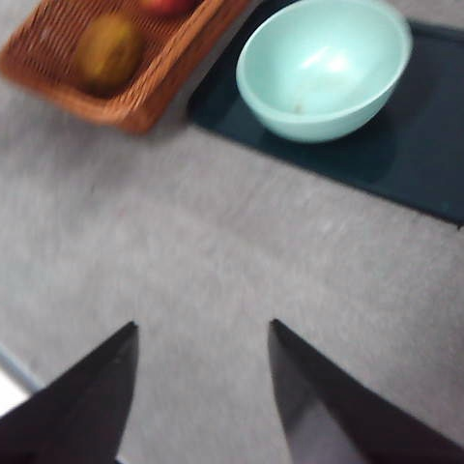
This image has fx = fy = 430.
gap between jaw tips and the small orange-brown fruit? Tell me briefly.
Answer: 360 mm in a straight line.
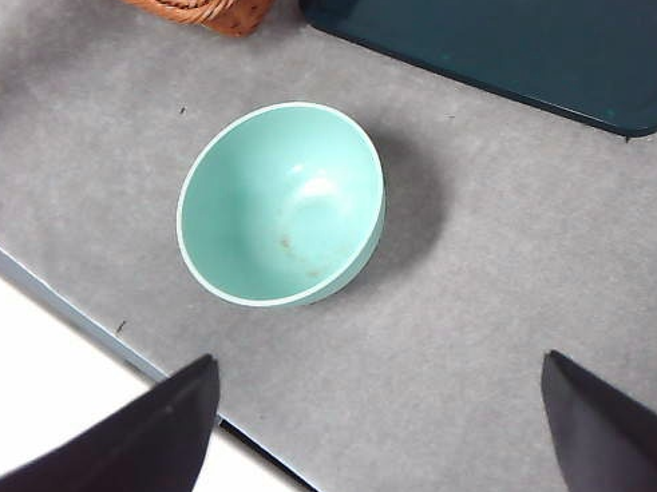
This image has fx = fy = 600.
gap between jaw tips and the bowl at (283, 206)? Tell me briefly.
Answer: 270 mm in a straight line.
